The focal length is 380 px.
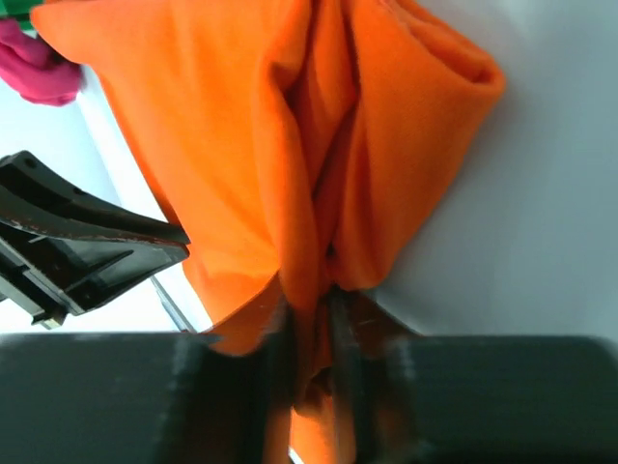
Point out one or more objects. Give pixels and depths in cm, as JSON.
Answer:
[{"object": "cloth", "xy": [319, 145], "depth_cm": 10.8}]

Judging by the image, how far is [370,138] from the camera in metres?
0.10

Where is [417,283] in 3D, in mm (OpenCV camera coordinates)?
(32, 15, 115)

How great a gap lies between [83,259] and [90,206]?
4.1cm

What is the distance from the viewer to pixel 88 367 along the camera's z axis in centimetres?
3.4

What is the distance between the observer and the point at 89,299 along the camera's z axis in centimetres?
26.2

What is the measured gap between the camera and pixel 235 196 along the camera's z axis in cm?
17.5

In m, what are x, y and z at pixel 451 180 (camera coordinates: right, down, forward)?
(0.034, -0.013, 0.092)

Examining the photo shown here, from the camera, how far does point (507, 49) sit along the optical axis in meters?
0.07

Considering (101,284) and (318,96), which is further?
(101,284)

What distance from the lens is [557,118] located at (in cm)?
6.7

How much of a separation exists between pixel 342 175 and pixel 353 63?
0.099 feet

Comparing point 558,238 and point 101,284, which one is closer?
point 558,238

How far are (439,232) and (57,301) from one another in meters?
0.26

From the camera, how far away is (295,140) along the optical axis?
0.10 meters

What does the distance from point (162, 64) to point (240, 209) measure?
0.240ft

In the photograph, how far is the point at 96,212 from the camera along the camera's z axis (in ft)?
0.88

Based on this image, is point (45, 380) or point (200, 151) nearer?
point (45, 380)
